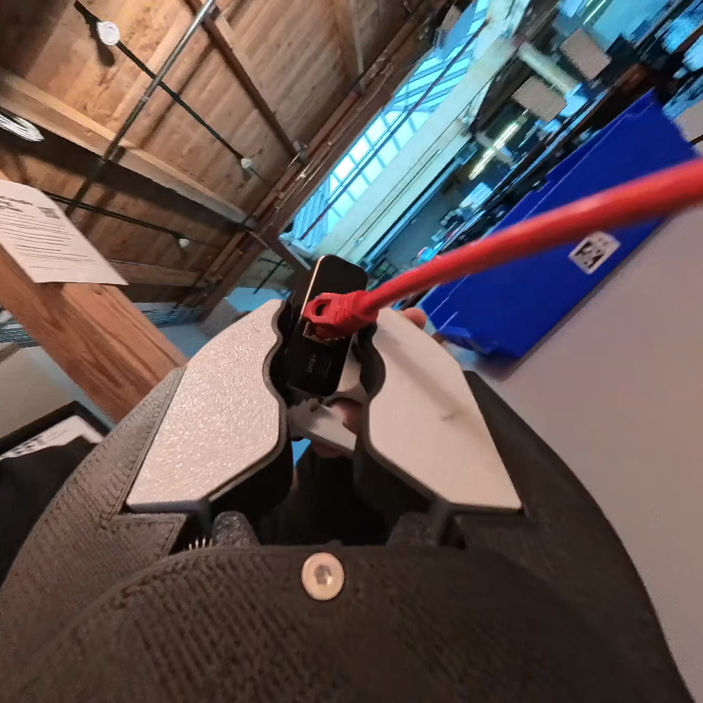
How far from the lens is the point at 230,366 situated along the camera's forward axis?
0.303 ft

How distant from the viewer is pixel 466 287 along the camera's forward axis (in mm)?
382

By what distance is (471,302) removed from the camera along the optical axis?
0.39 m

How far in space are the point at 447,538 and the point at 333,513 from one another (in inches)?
11.02

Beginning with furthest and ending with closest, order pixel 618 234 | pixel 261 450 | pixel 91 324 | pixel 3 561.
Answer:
1. pixel 91 324
2. pixel 618 234
3. pixel 3 561
4. pixel 261 450

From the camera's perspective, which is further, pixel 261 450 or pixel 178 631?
pixel 261 450

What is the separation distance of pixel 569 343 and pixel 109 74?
3.43 metres

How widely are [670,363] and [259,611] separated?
27.1cm

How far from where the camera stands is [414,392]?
0.09 meters

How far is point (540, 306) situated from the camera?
1.290 ft

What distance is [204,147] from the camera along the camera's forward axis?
3.64 m

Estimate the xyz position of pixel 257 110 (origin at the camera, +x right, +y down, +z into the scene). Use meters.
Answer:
(-1.094, -2.793, 3.860)

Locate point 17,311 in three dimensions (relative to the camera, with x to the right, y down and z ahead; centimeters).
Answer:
(-83.7, -10.1, 82.5)

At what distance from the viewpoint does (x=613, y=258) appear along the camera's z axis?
387mm

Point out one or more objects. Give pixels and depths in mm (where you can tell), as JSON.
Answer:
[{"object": "wooden post", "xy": [58, 316], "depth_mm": 809}, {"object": "red ethernet cord", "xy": [543, 224]}, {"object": "blue bin", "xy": [566, 283], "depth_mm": 390}, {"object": "grey table", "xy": [635, 408], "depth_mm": 225}, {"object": "switch", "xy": [319, 367], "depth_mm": 129}]

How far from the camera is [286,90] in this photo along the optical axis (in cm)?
399.2

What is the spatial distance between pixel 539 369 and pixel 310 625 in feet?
1.16

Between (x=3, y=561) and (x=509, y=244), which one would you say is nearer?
(x=509, y=244)
